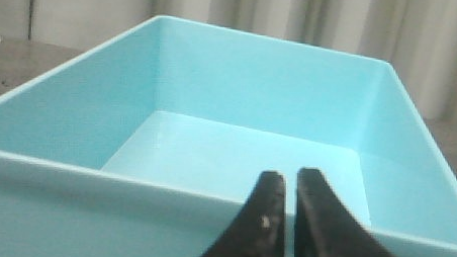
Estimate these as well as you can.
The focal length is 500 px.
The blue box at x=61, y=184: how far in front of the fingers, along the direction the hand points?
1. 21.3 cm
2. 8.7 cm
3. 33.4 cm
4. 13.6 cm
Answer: 2
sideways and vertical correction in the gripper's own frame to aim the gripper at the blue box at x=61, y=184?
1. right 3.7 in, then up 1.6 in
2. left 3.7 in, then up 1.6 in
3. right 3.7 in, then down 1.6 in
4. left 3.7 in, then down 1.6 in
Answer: 4
